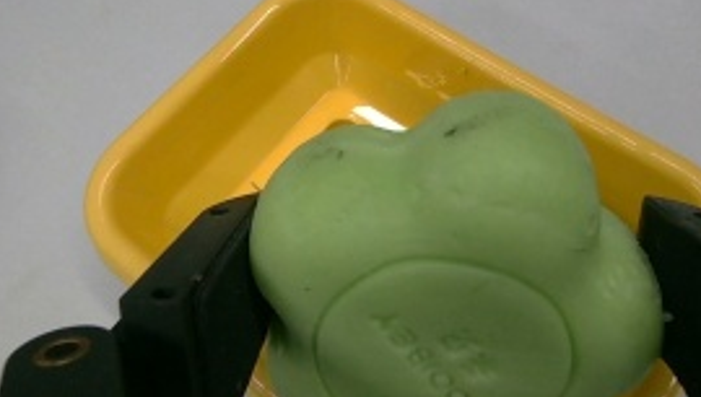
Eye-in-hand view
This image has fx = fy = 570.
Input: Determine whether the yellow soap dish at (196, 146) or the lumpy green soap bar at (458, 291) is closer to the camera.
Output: lumpy green soap bar
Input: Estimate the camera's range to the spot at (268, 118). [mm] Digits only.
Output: 159
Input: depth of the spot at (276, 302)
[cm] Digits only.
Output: 8.1
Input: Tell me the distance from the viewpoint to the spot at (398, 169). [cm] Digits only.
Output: 7.2
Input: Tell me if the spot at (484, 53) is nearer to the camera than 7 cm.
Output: No.
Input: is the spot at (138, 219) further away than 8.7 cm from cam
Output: Yes.
